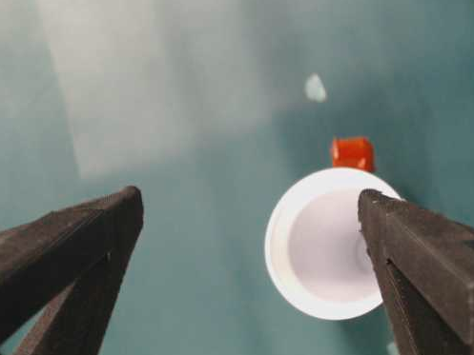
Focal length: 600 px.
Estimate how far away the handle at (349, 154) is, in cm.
33.5
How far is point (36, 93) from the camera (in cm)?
45.4
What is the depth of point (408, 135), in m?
0.40
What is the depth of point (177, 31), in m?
0.43
